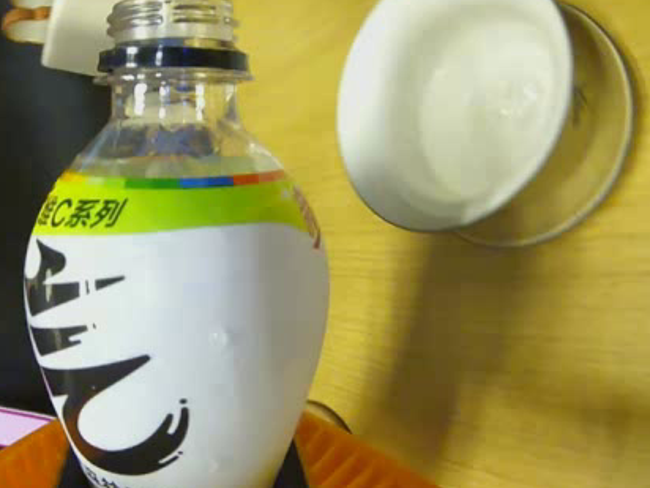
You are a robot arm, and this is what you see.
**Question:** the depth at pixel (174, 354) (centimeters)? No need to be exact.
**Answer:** The camera is separated from pixel (174, 354) by 8cm.

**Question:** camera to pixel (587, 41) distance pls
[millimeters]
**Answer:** Looking through the camera, pixel (587, 41) is about 149mm away.

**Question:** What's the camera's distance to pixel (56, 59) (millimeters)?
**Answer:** Seen from the camera, pixel (56, 59) lies at a depth of 446mm.

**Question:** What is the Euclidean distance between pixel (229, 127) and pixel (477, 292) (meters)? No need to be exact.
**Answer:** The straight-line distance between pixel (229, 127) and pixel (477, 292) is 0.13m.

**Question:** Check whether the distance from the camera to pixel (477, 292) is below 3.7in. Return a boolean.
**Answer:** false

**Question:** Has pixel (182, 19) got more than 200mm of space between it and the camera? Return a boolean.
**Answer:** false

